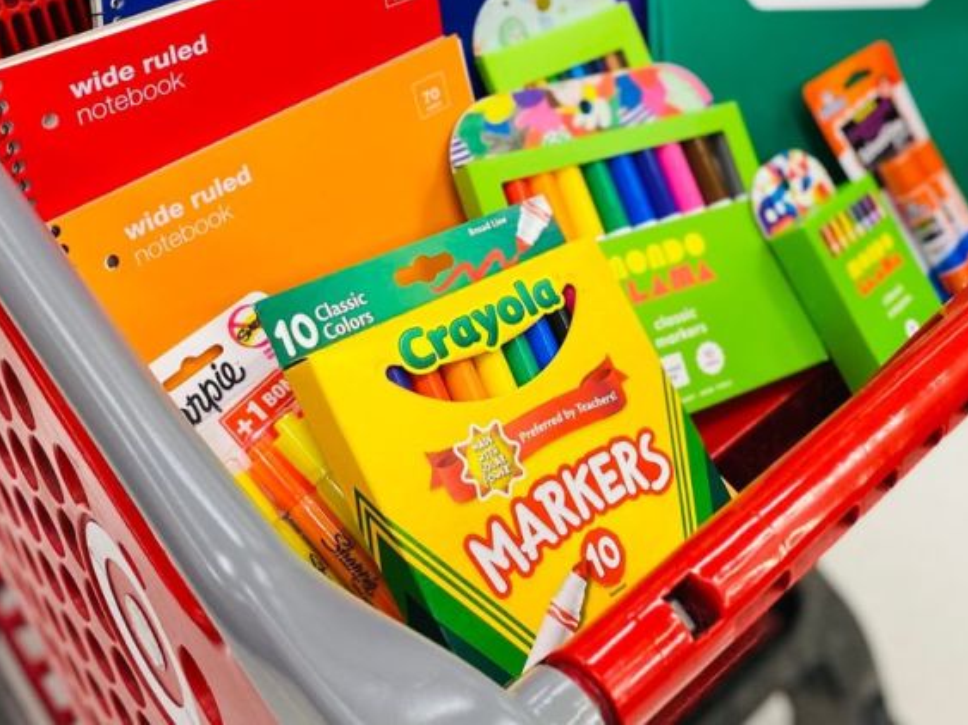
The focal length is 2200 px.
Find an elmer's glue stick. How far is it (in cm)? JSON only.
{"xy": [936, 215], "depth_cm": 116.5}
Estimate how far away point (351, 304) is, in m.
0.93
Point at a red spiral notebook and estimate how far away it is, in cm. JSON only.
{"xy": [202, 69], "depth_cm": 98.4}
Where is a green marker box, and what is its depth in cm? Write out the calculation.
Pixel: (685, 261)
Endpoints: (551, 145), (798, 371)
Size in pixels = sqrt((798 - 551)^2 + (371 - 145)^2) = 335 px
True size: about 16.5 cm
Depth = focal length * true size / size in pixels = 2200 * 16.5 / 335 = 108.4 cm
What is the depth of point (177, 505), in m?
0.74
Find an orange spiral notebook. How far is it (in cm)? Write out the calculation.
Pixel: (275, 200)
Endpoints: (93, 292), (471, 100)
Size in pixels = sqrt((471 - 93)^2 + (292 - 100)^2) = 424 px
True size: about 19.4 cm
Depth = focal length * true size / size in pixels = 2200 * 19.4 / 424 = 100.7 cm
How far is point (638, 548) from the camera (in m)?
0.93
